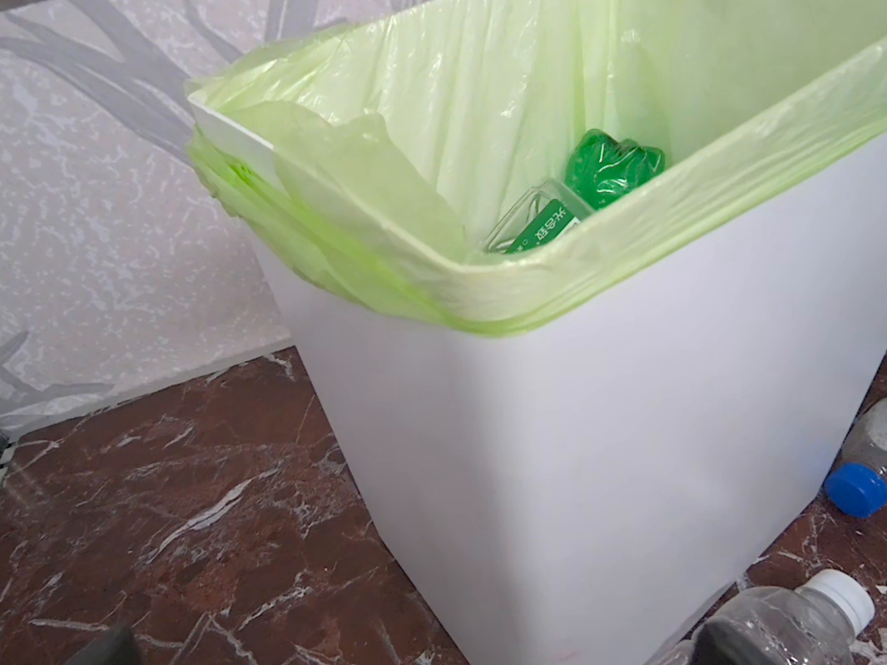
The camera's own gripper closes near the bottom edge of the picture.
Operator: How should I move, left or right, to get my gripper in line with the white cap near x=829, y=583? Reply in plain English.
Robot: In the photo, the white cap near x=829, y=583 is found to the right of the gripper.
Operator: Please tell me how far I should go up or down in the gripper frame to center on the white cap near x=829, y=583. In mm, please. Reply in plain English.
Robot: For the arm to point straight at the white cap near x=829, y=583, its up/down shift in gripper coordinates is 163 millimetres down.
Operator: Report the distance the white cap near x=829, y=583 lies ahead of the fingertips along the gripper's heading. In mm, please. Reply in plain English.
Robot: The gripper's remaining advance to be level with the white cap near x=829, y=583 is 156 millimetres.
